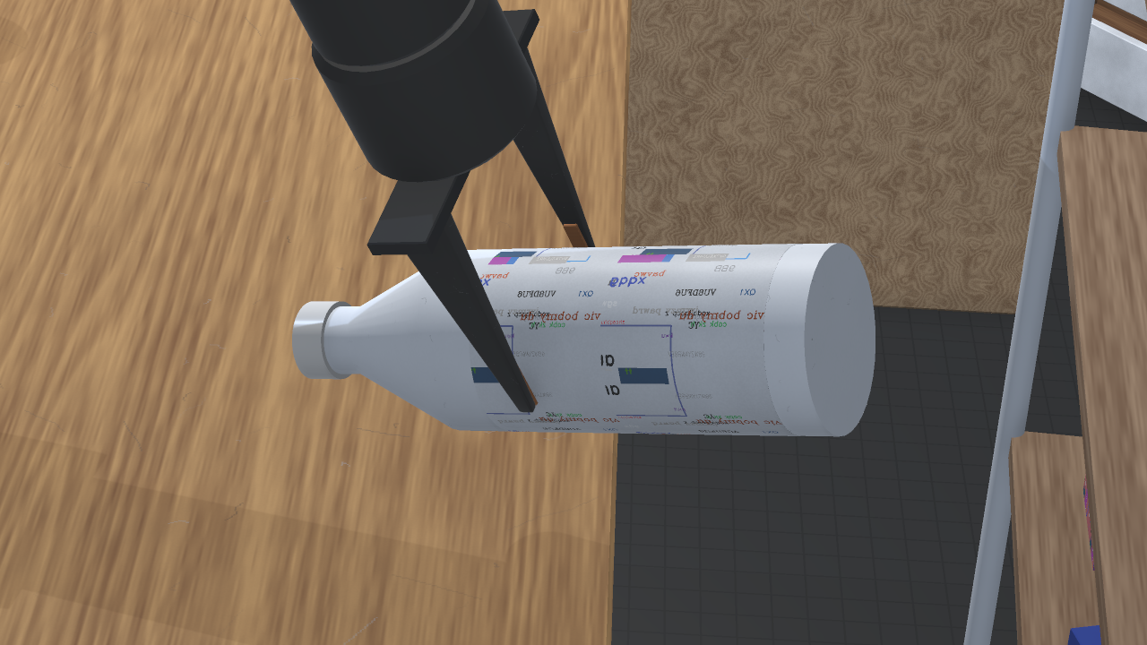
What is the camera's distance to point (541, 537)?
110.5 centimetres

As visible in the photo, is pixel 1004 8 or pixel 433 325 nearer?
pixel 433 325

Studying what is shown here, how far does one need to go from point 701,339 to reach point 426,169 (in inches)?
4.53

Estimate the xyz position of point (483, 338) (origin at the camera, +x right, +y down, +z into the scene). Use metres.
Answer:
(-0.031, 0.005, 0.965)

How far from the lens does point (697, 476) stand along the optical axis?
244.7 centimetres

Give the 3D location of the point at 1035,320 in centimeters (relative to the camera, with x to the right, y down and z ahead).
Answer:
(33.0, -0.2, 198.2)

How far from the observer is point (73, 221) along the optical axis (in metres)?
1.295

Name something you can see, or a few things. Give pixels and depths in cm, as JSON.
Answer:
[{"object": "bottle", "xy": [625, 341], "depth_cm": 97.4}]

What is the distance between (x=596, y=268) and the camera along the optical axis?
3.255ft

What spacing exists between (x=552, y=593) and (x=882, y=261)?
1635 millimetres

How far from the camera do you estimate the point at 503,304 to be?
999 mm

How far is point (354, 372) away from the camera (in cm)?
105.9

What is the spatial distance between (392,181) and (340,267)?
8.4cm

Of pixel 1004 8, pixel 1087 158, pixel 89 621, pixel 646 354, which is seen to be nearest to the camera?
pixel 646 354

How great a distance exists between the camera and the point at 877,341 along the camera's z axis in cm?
265.0

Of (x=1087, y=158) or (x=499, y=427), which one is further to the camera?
(x=1087, y=158)

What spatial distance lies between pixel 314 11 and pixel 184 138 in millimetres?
496

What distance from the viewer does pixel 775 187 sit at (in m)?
2.633
